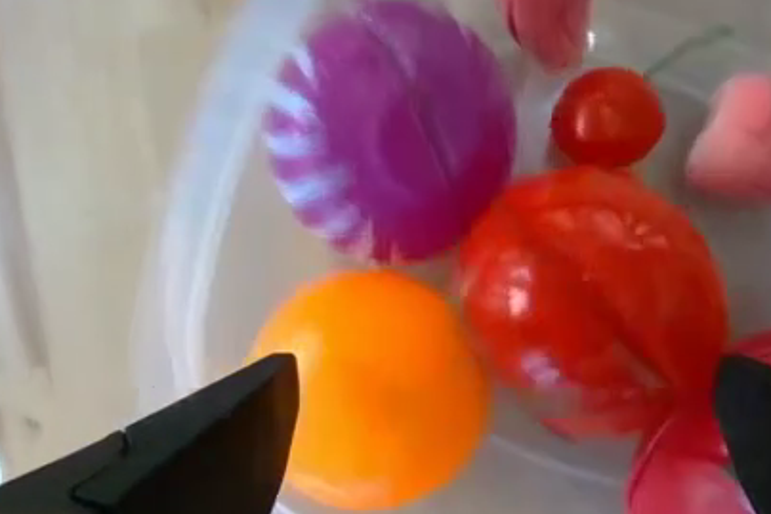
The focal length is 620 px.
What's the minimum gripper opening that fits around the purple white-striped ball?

4.8 centimeters

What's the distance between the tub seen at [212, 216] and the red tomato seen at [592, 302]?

10.9 centimeters

